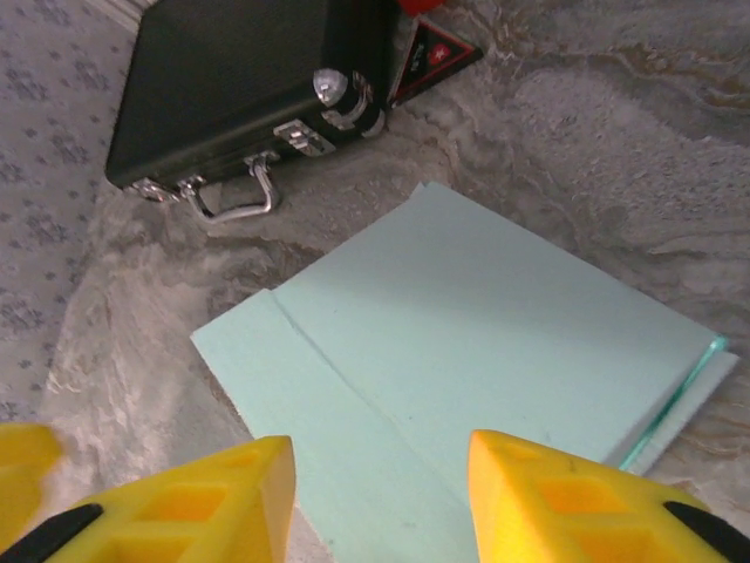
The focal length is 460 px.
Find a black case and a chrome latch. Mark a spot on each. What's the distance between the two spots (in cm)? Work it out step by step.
Black case: at (240, 87), depth ≈ 32.8 cm
Chrome latch: at (308, 141), depth ≈ 31.8 cm
Difference across the image ≈ 6.6 cm
Depth difference = 32.8 - 31.8 = 1.0 cm
Distance = sqrt(difference across the image^2 + depth difference^2) = sqrt(6.6^2 + 1.0^2) = 6.7 cm
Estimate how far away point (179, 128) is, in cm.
36.9
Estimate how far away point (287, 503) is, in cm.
8.9
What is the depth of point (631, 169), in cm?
22.3
